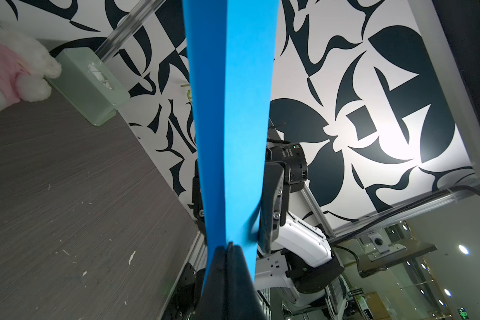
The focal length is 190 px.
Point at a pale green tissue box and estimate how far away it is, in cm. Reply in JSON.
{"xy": [86, 83], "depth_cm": 53.5}
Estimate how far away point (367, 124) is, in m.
0.624
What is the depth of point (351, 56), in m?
0.586
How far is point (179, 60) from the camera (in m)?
0.687
